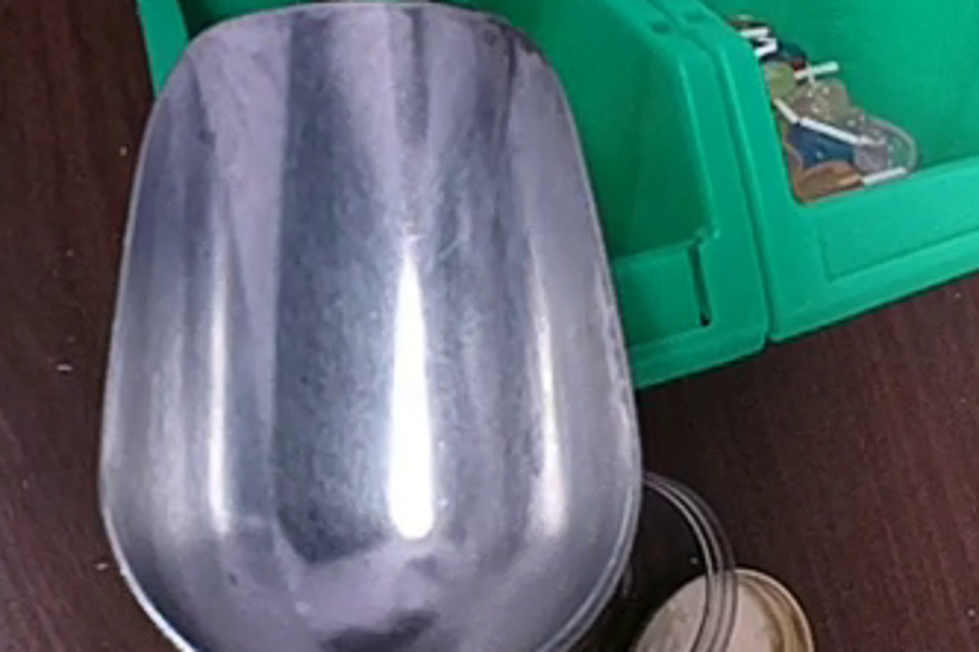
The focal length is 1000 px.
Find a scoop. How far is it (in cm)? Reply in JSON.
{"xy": [368, 456], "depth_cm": 11.3}
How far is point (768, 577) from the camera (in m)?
0.341
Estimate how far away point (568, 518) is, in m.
0.102
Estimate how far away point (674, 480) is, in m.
0.354
